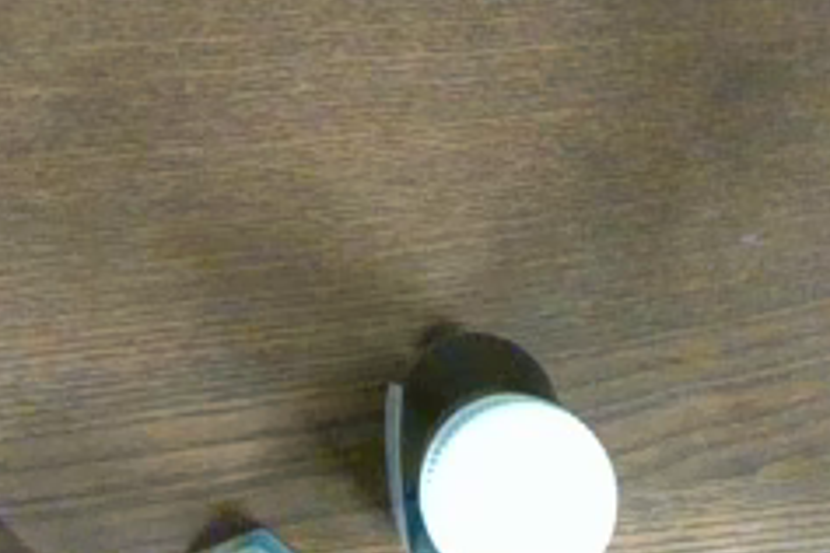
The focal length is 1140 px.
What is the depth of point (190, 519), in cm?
27.5
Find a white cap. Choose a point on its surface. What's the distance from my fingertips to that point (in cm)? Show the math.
Where the fingertips would meet: at (416, 520), depth ≈ 9.5 cm
White cap: at (516, 470), depth ≈ 17.7 cm
Ahead = object depth - fingertip depth = 17.7 - 9.5 = 8.2 cm
Right of the fingertips ≈ 1.5 cm
Down from the fingertips ≈ 2.1 cm
Straight-line distance = √(ahead² + right² + down²) = √(8.2² + 1.5² + 2.1²) = 8.6 cm
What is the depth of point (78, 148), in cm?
29.4
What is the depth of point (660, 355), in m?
0.29
